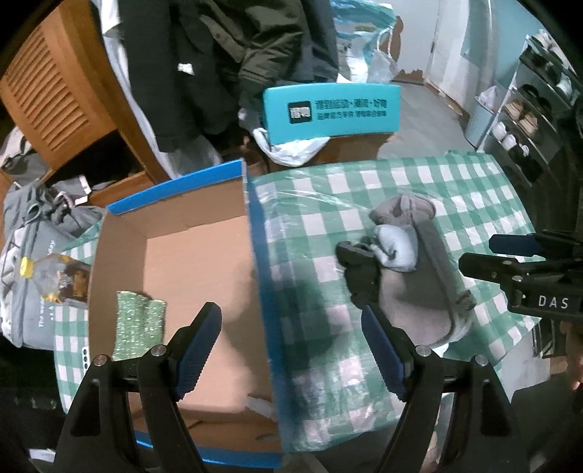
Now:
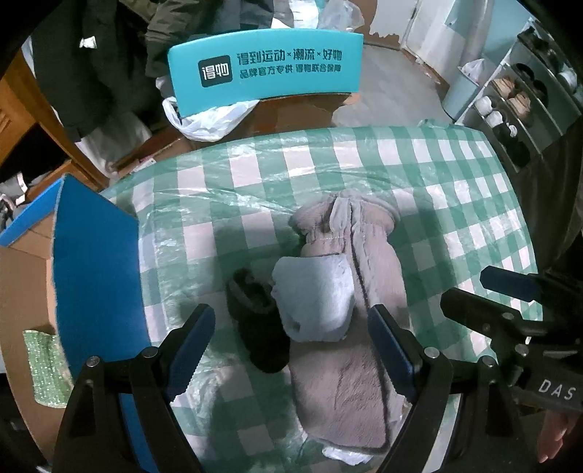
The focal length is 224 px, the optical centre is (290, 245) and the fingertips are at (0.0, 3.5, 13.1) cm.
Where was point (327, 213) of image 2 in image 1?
[397, 204]
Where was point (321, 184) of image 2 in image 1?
[386, 194]
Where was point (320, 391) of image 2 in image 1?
[404, 309]
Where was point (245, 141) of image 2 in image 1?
[336, 165]
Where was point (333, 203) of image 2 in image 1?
[400, 198]
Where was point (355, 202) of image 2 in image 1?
[412, 197]
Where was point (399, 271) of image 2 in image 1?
[441, 244]
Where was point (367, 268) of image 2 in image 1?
[423, 233]
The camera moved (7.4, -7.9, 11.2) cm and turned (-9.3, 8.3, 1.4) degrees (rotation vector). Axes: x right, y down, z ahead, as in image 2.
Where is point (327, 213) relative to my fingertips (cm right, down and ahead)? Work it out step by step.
Same point in image 1: (397, 204)
Lens distortion: too large to triangulate
Depth ≈ 17.1 cm
Right of the camera = (x - centre x) · depth / focal length = (327 - 290) · 17.1 / 224 = 2.8 cm
Down from the camera = (y - centre y) · depth / focal length = (213 - 245) · 17.1 / 224 = -2.4 cm
From the fingertips = (right, down, depth) - fingertips = (2.8, -2.4, 17.1) - (0.0, 3.5, 13.1) = (2.8, -5.9, 4.0) cm
Between the fingers? no
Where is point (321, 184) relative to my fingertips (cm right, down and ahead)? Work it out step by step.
Same point in image 1: (386, 194)
Lens distortion: too large to triangulate
Depth ≈ 23.6 cm
Right of the camera ≈ 3.5 cm
Down from the camera ≈ -6.6 cm
From the fingertips = (right, down, depth) - fingertips = (3.5, -6.6, 23.6) - (0.0, 3.5, 13.1) = (3.5, -10.1, 10.5) cm
Between the fingers? no
